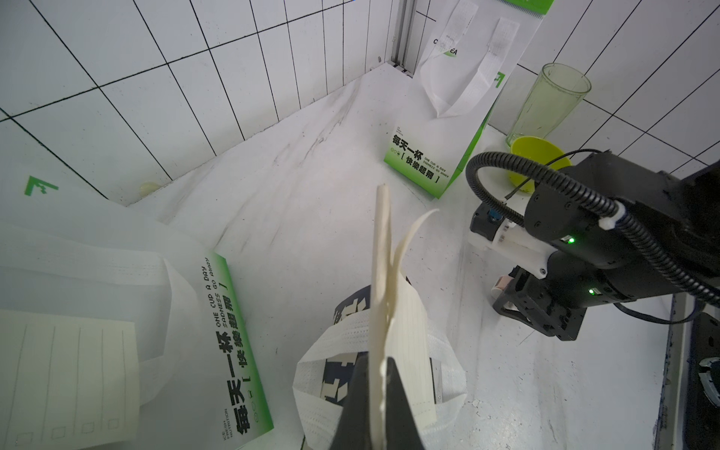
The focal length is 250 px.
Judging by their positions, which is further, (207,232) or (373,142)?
(373,142)

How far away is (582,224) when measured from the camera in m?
0.162

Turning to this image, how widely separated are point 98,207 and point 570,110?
2.063 ft

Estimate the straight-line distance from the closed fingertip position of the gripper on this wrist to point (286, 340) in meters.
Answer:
0.240

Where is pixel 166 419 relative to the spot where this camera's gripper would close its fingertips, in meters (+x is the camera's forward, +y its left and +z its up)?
(0.056, 0.124, -0.058)

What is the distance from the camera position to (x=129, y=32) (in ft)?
0.937

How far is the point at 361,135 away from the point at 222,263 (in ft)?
1.045

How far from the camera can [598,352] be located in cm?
33.8

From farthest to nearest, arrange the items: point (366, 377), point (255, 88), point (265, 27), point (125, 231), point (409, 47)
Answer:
point (409, 47)
point (255, 88)
point (265, 27)
point (125, 231)
point (366, 377)

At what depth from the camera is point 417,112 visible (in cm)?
38.0

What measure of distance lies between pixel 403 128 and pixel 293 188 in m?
0.199

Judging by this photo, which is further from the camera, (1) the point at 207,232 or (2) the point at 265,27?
(2) the point at 265,27

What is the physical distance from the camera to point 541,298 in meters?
0.253

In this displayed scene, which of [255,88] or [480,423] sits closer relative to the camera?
[480,423]

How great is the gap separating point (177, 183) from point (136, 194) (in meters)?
0.066

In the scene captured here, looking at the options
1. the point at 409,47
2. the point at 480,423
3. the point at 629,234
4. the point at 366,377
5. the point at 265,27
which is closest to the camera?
the point at 366,377

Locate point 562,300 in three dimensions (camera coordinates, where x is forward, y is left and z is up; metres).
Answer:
(0.247, -0.185, -0.067)

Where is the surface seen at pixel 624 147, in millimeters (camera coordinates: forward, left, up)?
(493, -490, 145)

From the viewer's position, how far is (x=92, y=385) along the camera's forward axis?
0.422ft

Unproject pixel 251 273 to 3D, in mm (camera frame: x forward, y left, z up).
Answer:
(332, 159, -58)

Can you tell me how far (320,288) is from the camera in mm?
334

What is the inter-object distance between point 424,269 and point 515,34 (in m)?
0.291

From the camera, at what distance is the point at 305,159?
1.454 ft

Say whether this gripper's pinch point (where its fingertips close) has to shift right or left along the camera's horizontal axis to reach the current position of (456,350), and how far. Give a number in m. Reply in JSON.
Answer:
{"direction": "right", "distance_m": 0.105}

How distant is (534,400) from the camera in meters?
0.301

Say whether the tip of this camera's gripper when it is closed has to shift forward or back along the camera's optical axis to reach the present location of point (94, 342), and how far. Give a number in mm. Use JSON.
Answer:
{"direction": "forward", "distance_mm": 46}

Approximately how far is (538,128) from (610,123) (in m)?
0.142
